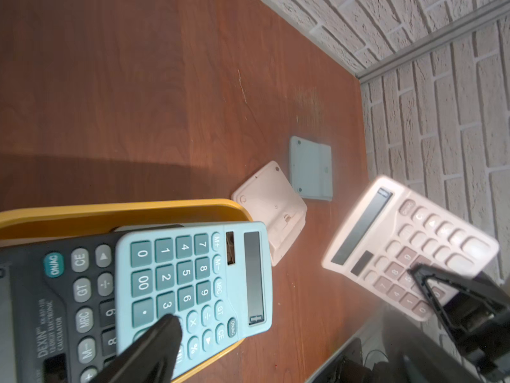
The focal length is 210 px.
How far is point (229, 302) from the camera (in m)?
0.225
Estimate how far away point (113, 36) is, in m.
0.246
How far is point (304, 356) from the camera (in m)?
0.433
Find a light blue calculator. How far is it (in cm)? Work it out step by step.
Position in the image: (195, 273)
Endpoints: (116, 304), (272, 297)
Apparent size = √((272 − 116)² + (304 − 297)²) = 156 px
Physical size ≈ 14.8 cm
Depth = focal length × physical size ÷ apparent size = 210 × 14.8 ÷ 156 = 19.9 cm
